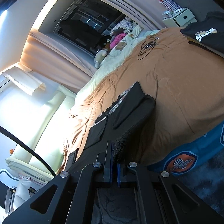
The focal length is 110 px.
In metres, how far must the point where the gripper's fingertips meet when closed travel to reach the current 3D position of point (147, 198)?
0.086

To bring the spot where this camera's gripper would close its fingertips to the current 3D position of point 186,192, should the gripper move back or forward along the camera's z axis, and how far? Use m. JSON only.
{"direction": "back", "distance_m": 0.087}

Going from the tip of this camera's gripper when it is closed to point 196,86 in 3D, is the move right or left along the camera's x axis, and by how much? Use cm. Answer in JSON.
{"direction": "right", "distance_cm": 21.1}

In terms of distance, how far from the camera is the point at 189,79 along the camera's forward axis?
24.1cm

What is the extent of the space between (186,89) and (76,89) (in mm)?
1939

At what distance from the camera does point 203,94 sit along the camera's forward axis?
0.586ft

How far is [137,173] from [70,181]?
0.158 ft

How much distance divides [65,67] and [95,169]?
1951mm

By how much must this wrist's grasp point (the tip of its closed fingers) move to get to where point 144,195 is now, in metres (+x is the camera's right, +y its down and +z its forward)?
(0.015, 0.006, -0.081)

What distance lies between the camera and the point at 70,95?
6.519ft

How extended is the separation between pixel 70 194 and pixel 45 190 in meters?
0.018

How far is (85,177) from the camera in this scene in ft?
0.203

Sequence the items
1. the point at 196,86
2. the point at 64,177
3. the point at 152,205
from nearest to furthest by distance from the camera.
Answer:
the point at 152,205
the point at 64,177
the point at 196,86

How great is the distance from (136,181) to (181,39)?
0.665 meters

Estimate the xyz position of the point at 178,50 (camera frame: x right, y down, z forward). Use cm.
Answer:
(30.0, -28.9, 36.9)

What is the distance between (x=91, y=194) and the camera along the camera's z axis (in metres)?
0.050

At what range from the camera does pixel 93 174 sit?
0.222 ft

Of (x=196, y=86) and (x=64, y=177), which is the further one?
(x=196, y=86)

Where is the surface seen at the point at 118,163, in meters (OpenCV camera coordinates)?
(0.005, 0.043, 0.084)

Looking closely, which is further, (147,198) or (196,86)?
(196,86)

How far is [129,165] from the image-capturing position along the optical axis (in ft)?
0.249

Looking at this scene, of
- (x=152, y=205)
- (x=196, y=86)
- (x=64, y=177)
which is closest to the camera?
(x=152, y=205)

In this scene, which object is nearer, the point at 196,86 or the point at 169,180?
the point at 169,180

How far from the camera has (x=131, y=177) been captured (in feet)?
0.218

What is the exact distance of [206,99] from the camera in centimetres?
16.6

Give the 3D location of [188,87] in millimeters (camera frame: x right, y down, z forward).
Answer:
(203, -67, 231)

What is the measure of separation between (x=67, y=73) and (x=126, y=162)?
2017mm
